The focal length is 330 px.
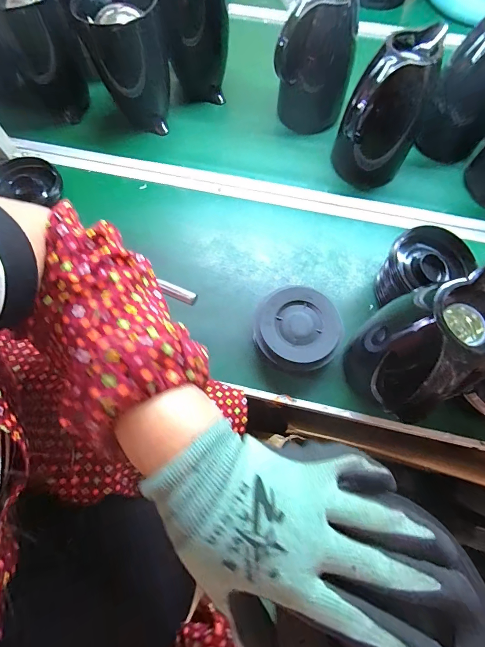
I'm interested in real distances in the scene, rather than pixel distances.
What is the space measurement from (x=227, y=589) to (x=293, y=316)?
1.050ft

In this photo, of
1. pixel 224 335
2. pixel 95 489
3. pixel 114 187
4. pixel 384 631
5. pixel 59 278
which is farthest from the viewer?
pixel 114 187

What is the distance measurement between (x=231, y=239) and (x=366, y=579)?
0.47m

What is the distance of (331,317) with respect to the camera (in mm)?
449

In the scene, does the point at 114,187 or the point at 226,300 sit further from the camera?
the point at 114,187

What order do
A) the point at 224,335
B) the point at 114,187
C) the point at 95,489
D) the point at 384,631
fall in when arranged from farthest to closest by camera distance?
the point at 114,187, the point at 224,335, the point at 95,489, the point at 384,631

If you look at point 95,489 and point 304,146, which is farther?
point 304,146

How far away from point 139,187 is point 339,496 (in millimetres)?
573

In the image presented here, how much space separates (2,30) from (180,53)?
30.3 cm

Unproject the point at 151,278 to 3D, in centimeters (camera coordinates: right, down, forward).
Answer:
(-8.3, -4.2, 29.5)

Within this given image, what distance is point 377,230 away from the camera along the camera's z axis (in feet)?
1.83

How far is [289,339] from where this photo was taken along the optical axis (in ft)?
1.46

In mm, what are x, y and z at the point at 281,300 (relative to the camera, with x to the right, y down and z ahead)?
(56, -34, 462)

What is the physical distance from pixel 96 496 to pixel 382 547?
27.2 cm

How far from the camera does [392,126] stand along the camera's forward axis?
20.50 inches

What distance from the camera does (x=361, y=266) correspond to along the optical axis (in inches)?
20.83

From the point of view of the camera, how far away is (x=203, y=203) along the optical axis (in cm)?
57.2

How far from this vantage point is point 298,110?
640 millimetres

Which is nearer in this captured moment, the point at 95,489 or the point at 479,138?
the point at 95,489

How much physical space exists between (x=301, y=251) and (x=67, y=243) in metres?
0.38

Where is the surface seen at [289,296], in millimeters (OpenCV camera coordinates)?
(66, -39, 462)

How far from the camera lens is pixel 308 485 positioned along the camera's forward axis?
0.667ft

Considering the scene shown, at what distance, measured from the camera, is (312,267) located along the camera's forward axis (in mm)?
529
